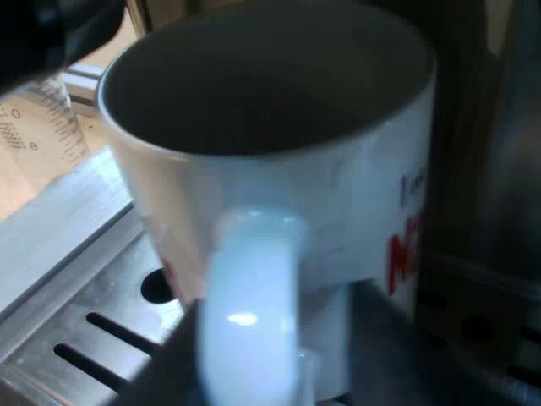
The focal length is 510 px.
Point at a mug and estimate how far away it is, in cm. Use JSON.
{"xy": [279, 135], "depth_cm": 17.2}
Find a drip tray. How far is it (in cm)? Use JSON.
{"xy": [84, 299], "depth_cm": 20.2}
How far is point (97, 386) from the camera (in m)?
0.173
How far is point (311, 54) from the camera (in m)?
0.153
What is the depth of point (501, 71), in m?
0.137
